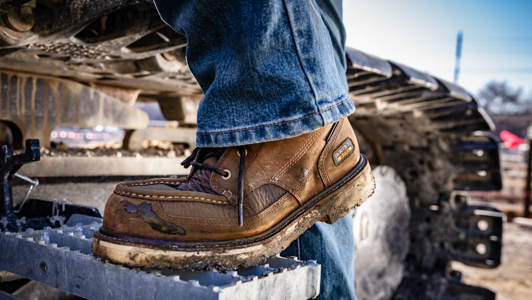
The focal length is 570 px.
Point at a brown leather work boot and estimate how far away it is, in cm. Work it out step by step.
Position in the image: (237, 203)
Edges: (92, 246), (367, 163)
Size in pixels = √((367 - 92)² + (246 - 163)²) = 287 px
Physical size ≈ 30.9 cm
Distance from the camera = focal length × physical size / size in pixels = 570 × 30.9 / 287 = 61.4 cm
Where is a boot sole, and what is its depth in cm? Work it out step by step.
Position in the image: (248, 245)
Edges: (94, 254), (371, 192)
Size in pixels = √((371 - 94)² + (254 - 192)²) = 284 px
Physical size ≈ 29.8 cm
Distance from the camera = focal length × physical size / size in pixels = 570 × 29.8 / 284 = 59.8 cm
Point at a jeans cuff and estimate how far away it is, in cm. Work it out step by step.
Position in the image: (276, 128)
Edges: (197, 145), (354, 110)
Size in pixels = √((354 - 197)² + (145 - 110)²) = 161 px
Physical size ≈ 16.9 cm
Distance from the camera = focal length × physical size / size in pixels = 570 × 16.9 / 161 = 59.8 cm
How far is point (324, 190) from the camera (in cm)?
66.8
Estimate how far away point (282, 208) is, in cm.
63.1
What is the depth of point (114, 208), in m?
0.58
